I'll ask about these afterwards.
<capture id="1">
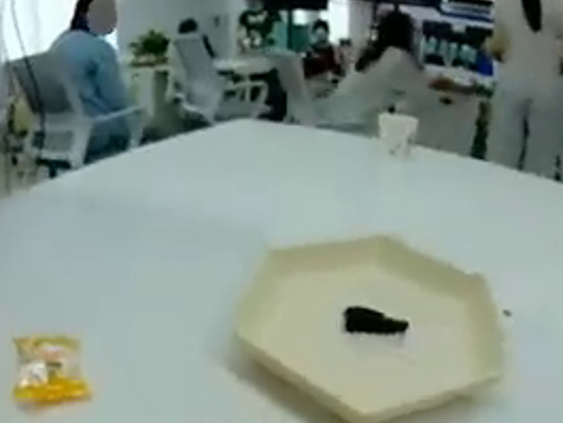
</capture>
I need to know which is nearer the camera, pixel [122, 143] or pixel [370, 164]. pixel [370, 164]
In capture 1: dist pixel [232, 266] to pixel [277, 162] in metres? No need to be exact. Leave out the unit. 0.4
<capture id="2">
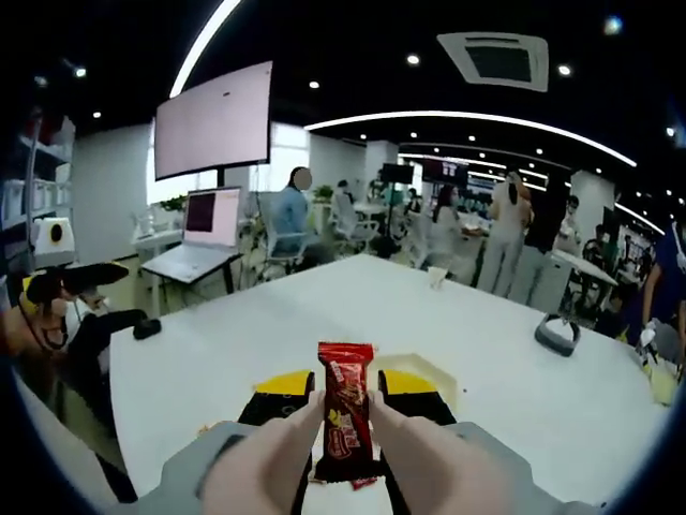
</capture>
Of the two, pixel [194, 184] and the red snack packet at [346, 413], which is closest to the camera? red snack packet at [346, 413]
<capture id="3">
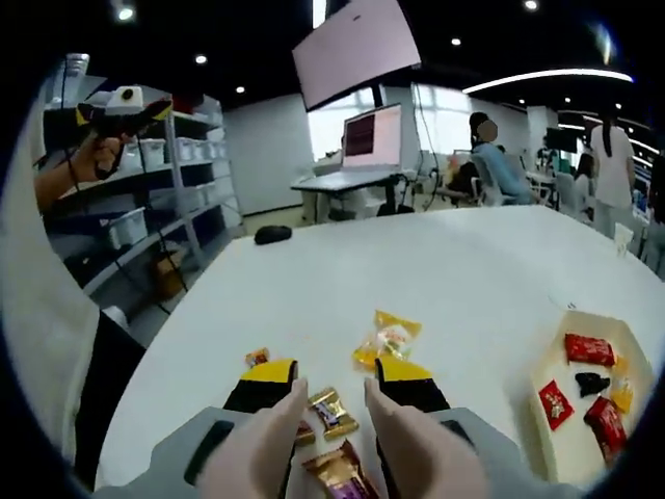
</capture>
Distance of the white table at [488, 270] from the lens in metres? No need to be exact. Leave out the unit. 0.3
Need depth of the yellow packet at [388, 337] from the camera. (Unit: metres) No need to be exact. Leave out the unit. 0.2
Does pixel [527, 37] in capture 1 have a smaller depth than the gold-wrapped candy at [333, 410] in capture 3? no
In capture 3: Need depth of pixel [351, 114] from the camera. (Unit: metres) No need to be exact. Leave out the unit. 3.8
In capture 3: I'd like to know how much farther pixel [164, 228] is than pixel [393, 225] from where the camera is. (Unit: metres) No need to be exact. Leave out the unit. 0.9
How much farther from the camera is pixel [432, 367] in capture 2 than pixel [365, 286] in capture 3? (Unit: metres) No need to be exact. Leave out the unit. 0.1
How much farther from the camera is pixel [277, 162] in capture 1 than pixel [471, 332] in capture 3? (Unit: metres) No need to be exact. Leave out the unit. 0.6
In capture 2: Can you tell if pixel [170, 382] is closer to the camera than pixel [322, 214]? yes
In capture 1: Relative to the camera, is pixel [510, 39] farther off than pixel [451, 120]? no
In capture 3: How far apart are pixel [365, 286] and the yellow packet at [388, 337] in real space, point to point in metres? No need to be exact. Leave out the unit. 0.1
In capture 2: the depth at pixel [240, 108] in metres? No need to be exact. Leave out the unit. 0.5
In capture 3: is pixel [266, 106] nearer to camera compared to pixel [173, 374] no
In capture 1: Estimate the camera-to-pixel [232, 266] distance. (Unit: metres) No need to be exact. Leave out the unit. 0.4
